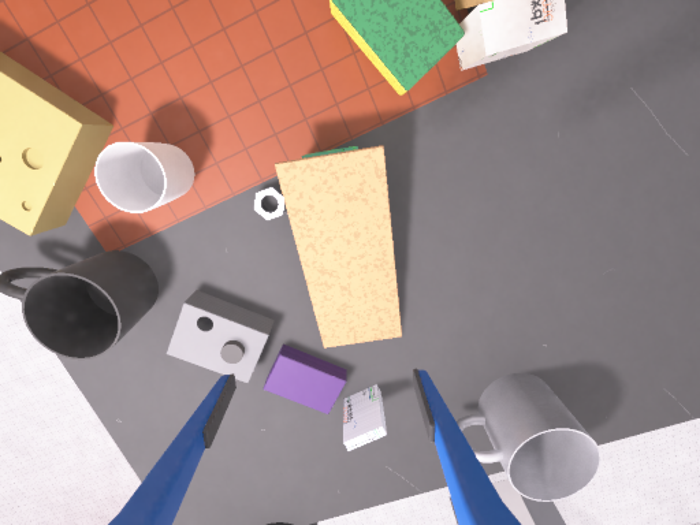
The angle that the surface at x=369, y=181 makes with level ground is 17°.
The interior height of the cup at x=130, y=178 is 60 mm.
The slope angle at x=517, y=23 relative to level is 0°.
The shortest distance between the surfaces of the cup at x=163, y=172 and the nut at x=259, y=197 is 58 mm.
